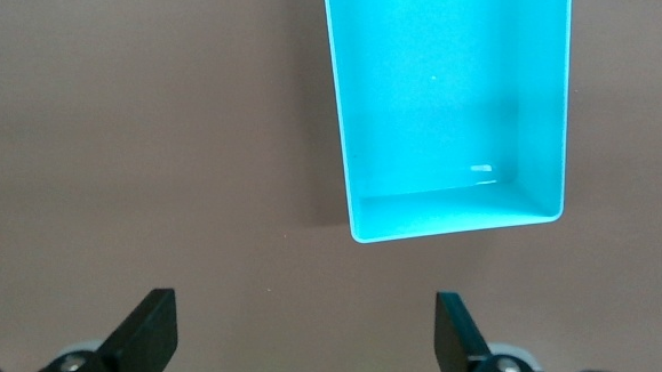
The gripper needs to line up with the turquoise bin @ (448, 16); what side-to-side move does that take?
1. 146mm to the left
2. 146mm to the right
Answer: 2
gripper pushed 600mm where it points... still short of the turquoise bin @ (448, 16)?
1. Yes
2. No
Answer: 2
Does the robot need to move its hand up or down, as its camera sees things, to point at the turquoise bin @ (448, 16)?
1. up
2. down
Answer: 1
